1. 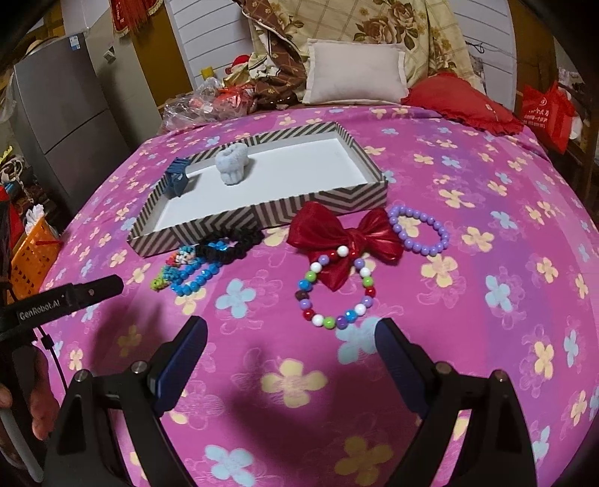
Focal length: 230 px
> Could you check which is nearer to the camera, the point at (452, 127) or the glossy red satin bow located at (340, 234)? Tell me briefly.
The glossy red satin bow located at (340, 234) sits closer.
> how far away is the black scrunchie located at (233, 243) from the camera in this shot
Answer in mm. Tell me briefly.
That's 253 mm.
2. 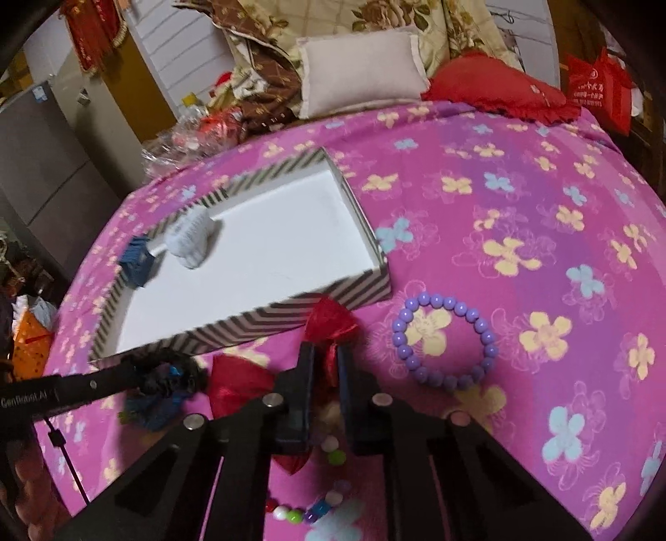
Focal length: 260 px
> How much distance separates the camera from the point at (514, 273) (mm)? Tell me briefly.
Somewhere near 151 mm.
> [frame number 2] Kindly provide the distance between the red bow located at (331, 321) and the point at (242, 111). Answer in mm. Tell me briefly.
Approximately 880 mm.
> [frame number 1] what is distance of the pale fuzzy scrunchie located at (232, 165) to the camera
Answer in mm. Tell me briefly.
The camera is 312 mm from the pale fuzzy scrunchie located at (232, 165).
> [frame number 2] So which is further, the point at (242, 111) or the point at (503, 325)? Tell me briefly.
The point at (242, 111) lies farther out.
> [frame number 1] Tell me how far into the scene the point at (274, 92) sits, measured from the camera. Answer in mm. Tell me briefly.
Close to 709 mm.
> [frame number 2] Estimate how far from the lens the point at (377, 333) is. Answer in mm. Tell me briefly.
Maybe 163 mm.
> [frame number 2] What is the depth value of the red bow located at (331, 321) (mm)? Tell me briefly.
The red bow located at (331, 321) sits about 143 mm away.
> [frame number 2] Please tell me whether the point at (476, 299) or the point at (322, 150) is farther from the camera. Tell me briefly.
I think the point at (322, 150).
